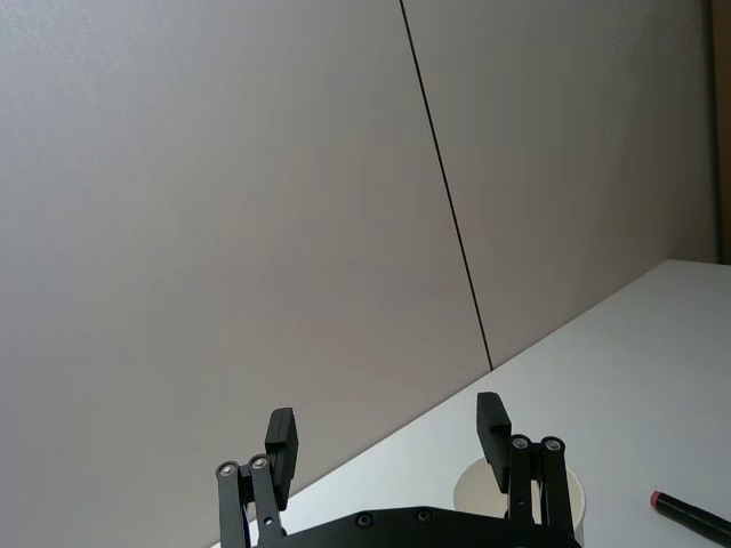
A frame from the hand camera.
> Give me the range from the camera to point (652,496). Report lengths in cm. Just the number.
38.4
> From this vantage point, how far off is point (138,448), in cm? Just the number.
44.4
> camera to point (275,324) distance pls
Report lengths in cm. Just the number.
49.4
